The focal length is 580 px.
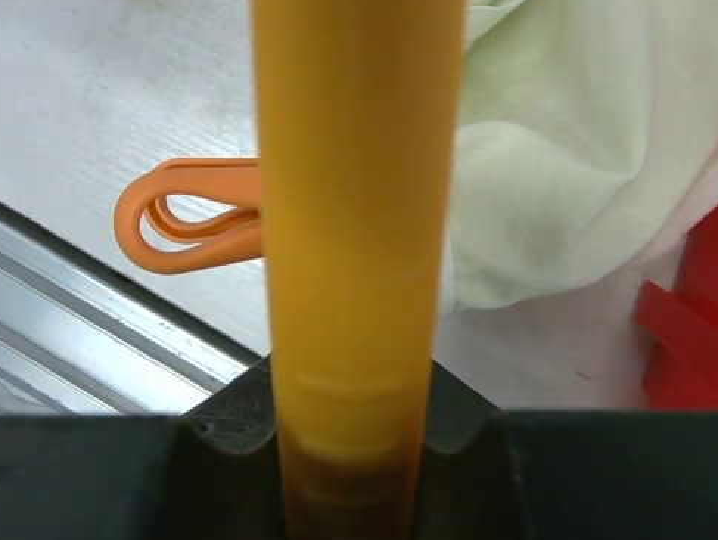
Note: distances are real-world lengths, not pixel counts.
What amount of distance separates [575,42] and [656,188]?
4.9cm

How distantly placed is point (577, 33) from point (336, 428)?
0.495 feet

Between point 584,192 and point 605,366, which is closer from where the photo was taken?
point 584,192

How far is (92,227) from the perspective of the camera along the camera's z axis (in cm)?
22.8

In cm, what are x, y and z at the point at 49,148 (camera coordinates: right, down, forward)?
(-12.2, -4.8, 22.4)

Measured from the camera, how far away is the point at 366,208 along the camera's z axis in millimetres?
49

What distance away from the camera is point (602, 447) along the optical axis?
1.44 inches

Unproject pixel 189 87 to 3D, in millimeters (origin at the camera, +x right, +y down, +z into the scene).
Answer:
(-63, -68, 211)

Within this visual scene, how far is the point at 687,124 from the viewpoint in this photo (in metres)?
0.153

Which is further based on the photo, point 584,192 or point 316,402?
point 584,192

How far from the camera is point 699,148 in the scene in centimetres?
15.3

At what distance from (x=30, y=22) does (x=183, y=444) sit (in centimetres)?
23.7

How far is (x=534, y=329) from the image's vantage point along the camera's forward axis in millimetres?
209

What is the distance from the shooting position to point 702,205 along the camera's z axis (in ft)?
0.534

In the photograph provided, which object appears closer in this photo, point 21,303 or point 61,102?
point 61,102

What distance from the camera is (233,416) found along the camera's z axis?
7.9cm

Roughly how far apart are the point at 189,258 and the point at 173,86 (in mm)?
128

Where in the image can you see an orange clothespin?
(185, 213)
